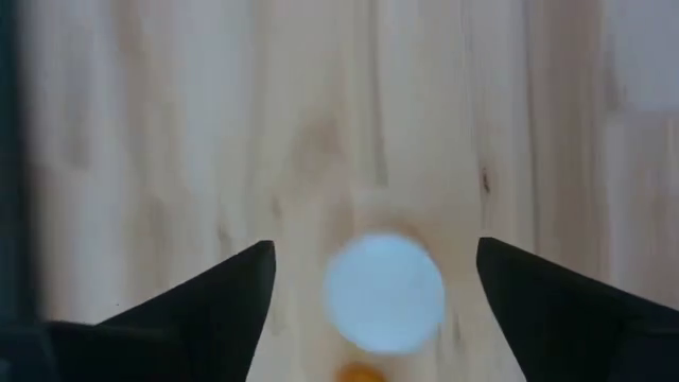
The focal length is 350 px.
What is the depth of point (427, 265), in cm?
19.3
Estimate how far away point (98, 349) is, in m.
0.041
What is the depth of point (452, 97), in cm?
18.9
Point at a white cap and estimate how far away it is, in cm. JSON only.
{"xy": [385, 292], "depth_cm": 19.8}
